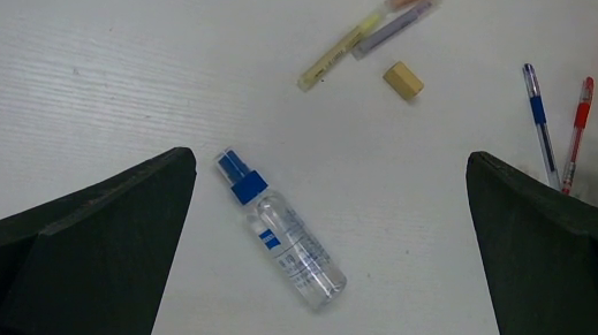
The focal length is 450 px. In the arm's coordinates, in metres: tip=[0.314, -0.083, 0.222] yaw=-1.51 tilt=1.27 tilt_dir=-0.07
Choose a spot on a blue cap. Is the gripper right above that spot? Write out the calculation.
Blue cap: pixel (248, 183)
Where the gripper would land: (228, 221)
Error right in the image ≈ 0.009 m
Error up in the image ≈ 0.025 m
Image right, in the arm's axes = (cos(yaw), sin(yaw)) = (cos(-1.51), sin(-1.51)) = (0.061, -0.998)
Image up, in the arm's axes = (-sin(yaw), cos(yaw)) = (0.998, 0.061)
Move = error right × image right + error up × image up = 0.009 × (0.061, -0.998) + 0.025 × (0.998, 0.061) = (0.025, -0.007) m
Target = tip + move = (0.314, -0.083) + (0.025, -0.007) = (0.339, -0.090) m
Length of the move = √(0.025² + (-0.007)²) = 0.026 m
Lined up (within 0.02 m)? 0.026 ≥ 0.02, so no
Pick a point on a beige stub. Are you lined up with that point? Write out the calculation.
Beige stub: pixel (399, 76)
Where the gripper would land: (228, 221)
Error right in the image ≈ 0.133 m
Error up in the image ≈ 0.128 m
Image right, in the arm's axes = (cos(yaw), sin(yaw)) = (cos(-1.51), sin(-1.51)) = (0.061, -0.998)
Image up, in the arm's axes = (-sin(yaw), cos(yaw)) = (0.998, 0.061)
Move = error right × image right + error up × image up = 0.133 × (0.061, -0.998) + 0.128 × (0.998, 0.061) = (0.136, -0.125) m
Target = tip + move = (0.314, -0.083) + (0.136, -0.125) = (0.450, -0.208) m
Length of the move = √(0.136² + (-0.125)²) = 0.185 m
Lined up (within 0.02 m)? 0.185 ≥ 0.02, so no
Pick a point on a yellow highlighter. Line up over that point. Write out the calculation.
Yellow highlighter: pixel (370, 22)
Where the gripper would land: (228, 221)
Error right in the image ≈ 0.114 m
Error up in the image ≈ 0.186 m
Image right, in the arm's axes = (cos(yaw), sin(yaw)) = (cos(-1.51), sin(-1.51)) = (0.061, -0.998)
Image up, in the arm's axes = (-sin(yaw), cos(yaw)) = (0.998, 0.061)
Move = error right × image right + error up × image up = 0.114 × (0.061, -0.998) + 0.186 × (0.998, 0.061) = (0.193, -0.102) m
Target = tip + move = (0.314, -0.083) + (0.193, -0.102) = (0.507, -0.185) m
Length of the move = √(0.193² + (-0.102)²) = 0.218 m
Lined up before moving (within 0.02 m)? 0.218 ≥ 0.02, so no
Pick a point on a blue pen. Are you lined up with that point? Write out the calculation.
Blue pen: pixel (531, 83)
Where the gripper would land: (228, 221)
Error right in the image ≈ 0.298 m
Error up in the image ≈ 0.153 m
Image right, in the arm's axes = (cos(yaw), sin(yaw)) = (cos(-1.51), sin(-1.51)) = (0.061, -0.998)
Image up, in the arm's axes = (-sin(yaw), cos(yaw)) = (0.998, 0.061)
Move = error right × image right + error up × image up = 0.298 × (0.061, -0.998) + 0.153 × (0.998, 0.061) = (0.171, -0.288) m
Target = tip + move = (0.314, -0.083) + (0.171, -0.288) = (0.485, -0.371) m
Length of the move = √(0.171² + (-0.288)²) = 0.335 m
Lined up (within 0.02 m)? 0.335 ≥ 0.02, so no
